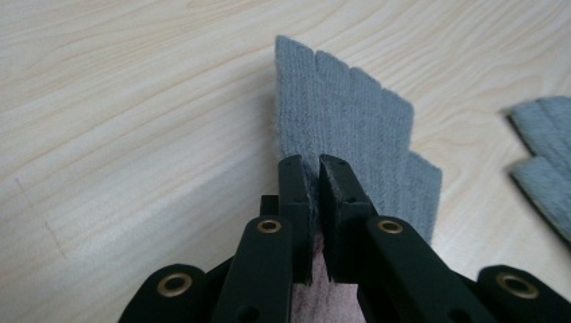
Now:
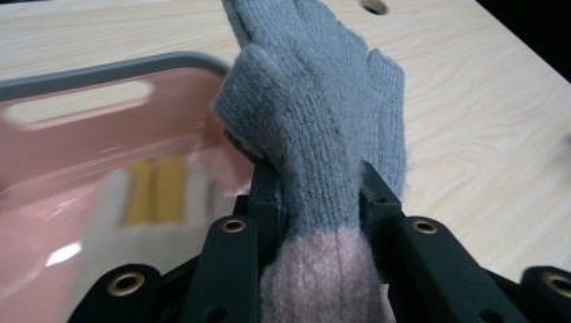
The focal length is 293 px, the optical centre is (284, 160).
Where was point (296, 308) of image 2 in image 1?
moved
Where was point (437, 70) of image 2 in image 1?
out of view
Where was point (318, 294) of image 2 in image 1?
moved
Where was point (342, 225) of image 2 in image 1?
moved
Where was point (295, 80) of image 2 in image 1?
moved
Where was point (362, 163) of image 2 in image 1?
moved
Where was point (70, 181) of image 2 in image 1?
out of view
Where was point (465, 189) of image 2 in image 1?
[462, 206]
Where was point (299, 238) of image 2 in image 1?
moved
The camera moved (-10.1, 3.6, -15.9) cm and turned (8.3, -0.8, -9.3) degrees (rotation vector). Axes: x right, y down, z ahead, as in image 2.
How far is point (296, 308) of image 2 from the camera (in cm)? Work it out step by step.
Match in image 1: it moved, so can't triangulate
Estimated depth ≈ 7.0 cm
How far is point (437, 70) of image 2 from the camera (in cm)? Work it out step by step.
Match in image 1: out of view, so can't triangulate
Estimated depth ≈ 41.6 cm
